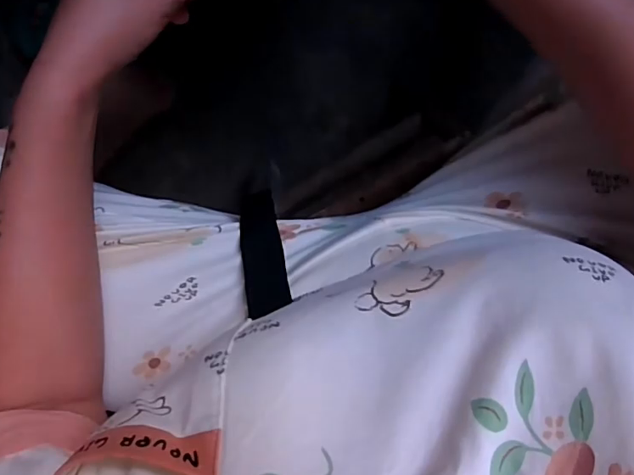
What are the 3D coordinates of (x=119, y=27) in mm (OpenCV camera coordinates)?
(-101, -120, 257)

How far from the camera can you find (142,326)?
357 mm

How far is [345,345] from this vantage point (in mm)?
213

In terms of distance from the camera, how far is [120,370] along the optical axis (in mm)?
354

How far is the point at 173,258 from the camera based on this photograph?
14.32 inches

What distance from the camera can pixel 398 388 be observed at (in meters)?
0.195

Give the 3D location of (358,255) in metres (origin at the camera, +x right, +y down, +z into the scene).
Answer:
(0.027, 0.011, 0.343)

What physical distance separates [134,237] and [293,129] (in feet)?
1.419

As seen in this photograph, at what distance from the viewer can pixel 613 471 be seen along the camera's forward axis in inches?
5.32

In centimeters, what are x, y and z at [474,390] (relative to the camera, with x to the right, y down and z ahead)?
(5.9, 5.3, 18.0)

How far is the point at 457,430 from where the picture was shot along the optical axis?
0.175m

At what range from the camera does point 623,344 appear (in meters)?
0.158

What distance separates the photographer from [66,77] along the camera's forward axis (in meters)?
0.248
